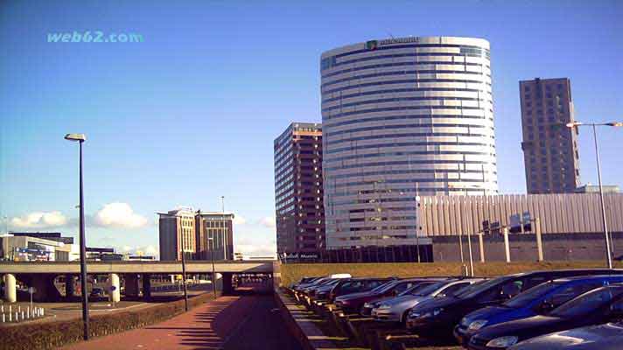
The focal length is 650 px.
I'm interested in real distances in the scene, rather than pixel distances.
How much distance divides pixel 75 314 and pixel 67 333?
38075mm

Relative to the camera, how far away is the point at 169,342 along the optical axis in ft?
76.6

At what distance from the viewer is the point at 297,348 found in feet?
67.9

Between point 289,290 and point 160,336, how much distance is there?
34656 millimetres

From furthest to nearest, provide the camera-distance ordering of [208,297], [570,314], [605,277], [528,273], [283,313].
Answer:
[208,297] → [283,313] → [528,273] → [605,277] → [570,314]

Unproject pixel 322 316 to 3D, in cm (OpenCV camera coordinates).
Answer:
(40, 520, 2405)

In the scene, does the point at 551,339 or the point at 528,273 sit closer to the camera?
the point at 551,339

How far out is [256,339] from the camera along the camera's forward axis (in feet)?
79.2

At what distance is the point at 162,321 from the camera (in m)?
36.4

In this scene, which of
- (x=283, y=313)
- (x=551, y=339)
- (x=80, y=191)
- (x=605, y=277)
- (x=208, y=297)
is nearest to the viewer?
(x=551, y=339)

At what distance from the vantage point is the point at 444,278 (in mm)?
24000

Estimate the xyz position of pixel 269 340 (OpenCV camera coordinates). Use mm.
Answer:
(-1537, 6007, 23656)

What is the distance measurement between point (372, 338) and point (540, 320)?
3.63 meters

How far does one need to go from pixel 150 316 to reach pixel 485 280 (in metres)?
22.3

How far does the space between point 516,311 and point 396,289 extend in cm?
1151

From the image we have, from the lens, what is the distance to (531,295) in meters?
12.6

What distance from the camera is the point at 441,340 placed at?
14.2 metres

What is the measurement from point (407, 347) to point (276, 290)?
179 feet

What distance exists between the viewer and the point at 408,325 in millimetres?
14781

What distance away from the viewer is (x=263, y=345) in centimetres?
2214

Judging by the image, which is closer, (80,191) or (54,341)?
(54,341)

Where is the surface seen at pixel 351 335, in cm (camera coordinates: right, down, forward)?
(101, 406, 1650)

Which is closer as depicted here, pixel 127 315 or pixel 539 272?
pixel 539 272
